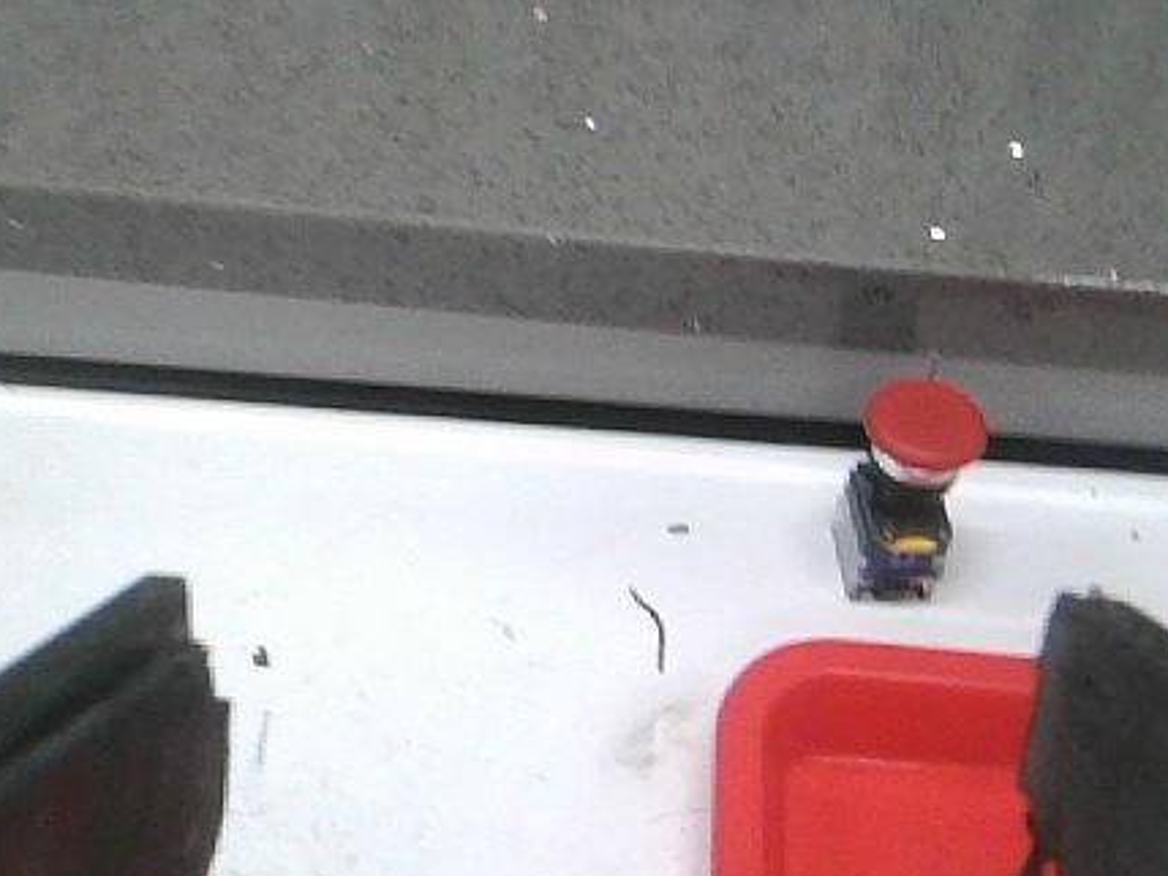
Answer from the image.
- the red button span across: 3.7 centimetres
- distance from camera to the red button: 42.1 centimetres
